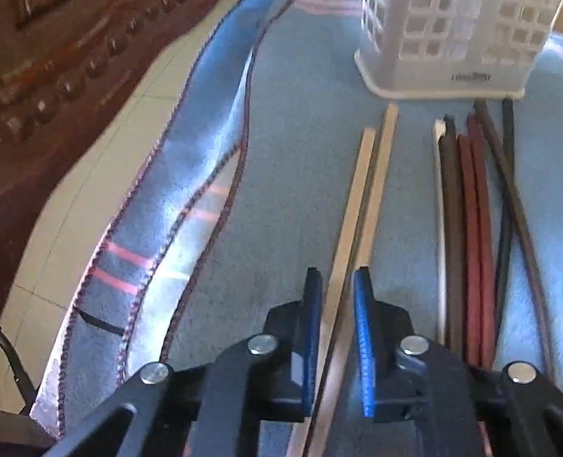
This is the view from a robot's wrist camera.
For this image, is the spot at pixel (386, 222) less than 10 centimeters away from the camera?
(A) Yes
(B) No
B
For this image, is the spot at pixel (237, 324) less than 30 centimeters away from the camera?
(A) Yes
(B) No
A
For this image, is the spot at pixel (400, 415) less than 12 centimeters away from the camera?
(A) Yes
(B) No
A
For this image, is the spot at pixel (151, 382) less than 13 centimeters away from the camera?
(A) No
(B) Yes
B
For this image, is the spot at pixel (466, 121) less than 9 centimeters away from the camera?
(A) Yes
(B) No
B
